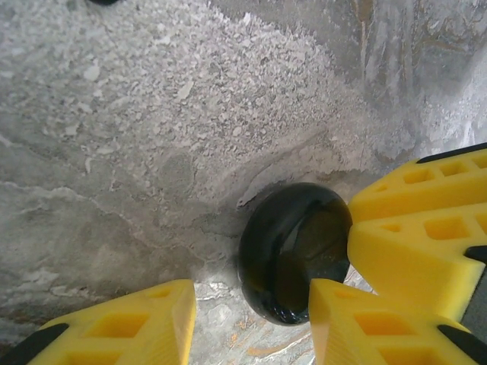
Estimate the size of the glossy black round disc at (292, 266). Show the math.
Physical size ≈ 4.6 cm
Endpoints: (290, 326), (296, 183)
Apparent size = √((296 − 290)² + (326 − 183)²) = 143 px
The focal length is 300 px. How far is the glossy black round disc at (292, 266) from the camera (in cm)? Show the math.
Distance = focal length × physical size ÷ apparent size = 300 × 4.6 ÷ 143 = 9.7 cm
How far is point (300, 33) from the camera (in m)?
0.101
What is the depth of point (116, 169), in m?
0.074
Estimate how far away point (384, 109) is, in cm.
14.1
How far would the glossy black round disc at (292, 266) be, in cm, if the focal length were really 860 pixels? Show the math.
Distance = focal length × physical size ÷ apparent size = 860 × 4.6 ÷ 143 = 27.7 cm
